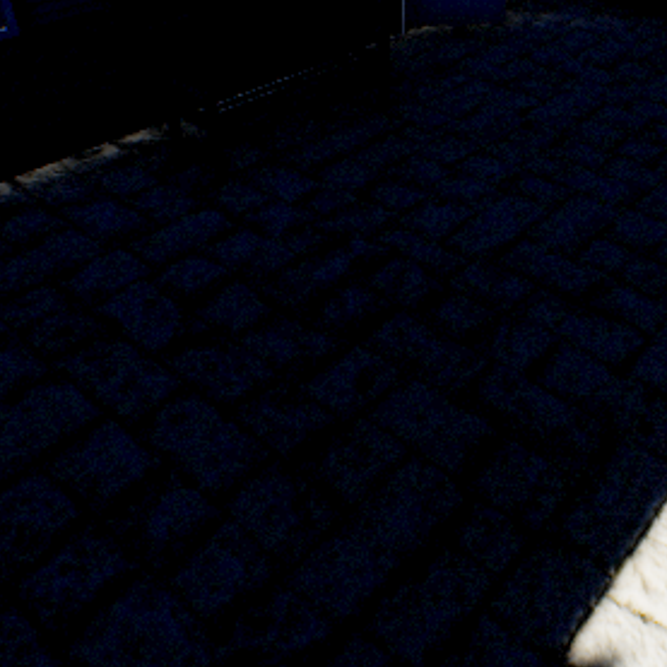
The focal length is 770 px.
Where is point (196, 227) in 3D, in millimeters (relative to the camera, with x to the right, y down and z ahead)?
(-876, -744, 5439)

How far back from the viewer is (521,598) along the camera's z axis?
325 centimetres

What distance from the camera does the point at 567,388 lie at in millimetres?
4091

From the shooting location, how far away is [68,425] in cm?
419

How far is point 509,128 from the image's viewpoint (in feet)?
20.9

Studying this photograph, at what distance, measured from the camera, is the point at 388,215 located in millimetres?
5440

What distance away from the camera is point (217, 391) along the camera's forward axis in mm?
4283

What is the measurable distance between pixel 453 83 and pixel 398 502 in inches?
186

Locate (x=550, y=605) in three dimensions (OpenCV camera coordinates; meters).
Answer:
(0.92, 1.12, 3.21)

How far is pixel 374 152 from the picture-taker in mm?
6120

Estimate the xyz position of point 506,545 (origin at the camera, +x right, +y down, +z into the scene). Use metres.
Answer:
(0.79, 0.93, 3.44)

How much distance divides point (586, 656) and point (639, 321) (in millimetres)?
2119

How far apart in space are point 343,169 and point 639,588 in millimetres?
3802

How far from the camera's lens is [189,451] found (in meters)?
4.00

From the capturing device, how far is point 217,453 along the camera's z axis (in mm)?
3969
